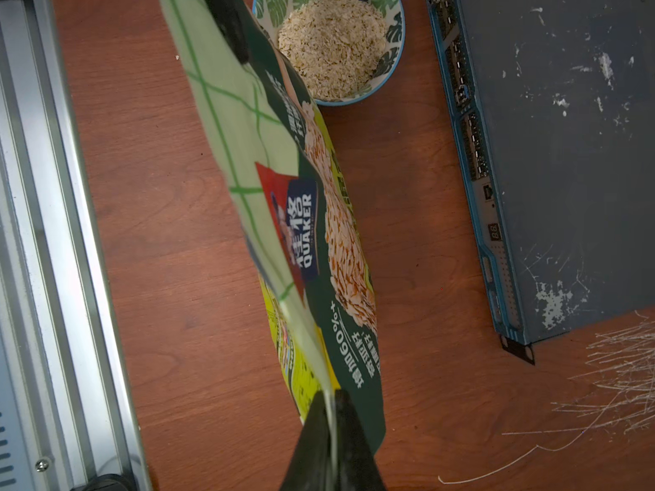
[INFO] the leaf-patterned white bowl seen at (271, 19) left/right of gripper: left
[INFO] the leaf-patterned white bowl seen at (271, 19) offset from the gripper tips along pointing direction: 245 millimetres
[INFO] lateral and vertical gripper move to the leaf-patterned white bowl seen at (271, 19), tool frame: left: 58 millimetres, then up: 144 millimetres
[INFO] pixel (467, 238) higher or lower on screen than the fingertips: higher
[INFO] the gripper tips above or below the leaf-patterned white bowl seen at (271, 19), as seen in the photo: below
